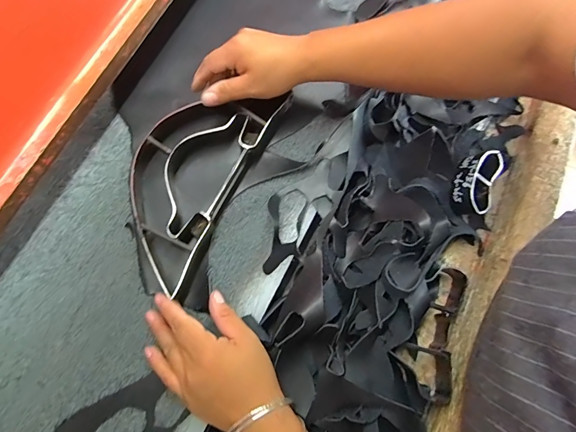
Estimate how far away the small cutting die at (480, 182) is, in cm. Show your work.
Edges: (490, 149), (461, 215)
True size: about 8.3 cm
Size in pixels = sqrt((490 - 461)^2 + (215 - 149)^2) = 72 px
Focal length: about 350 px
Depth = focal length * true size / size in pixels = 350 * 8.3 / 72 = 40.3 cm
